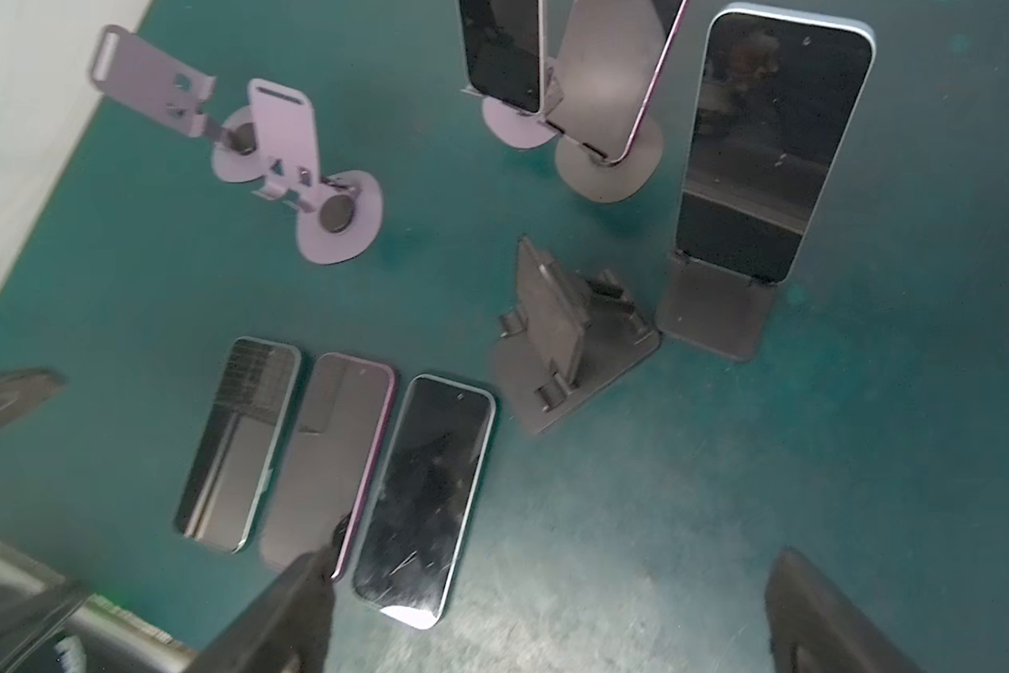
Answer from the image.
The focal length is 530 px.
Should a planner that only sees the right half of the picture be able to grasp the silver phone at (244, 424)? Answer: no
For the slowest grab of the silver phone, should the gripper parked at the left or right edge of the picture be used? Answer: right
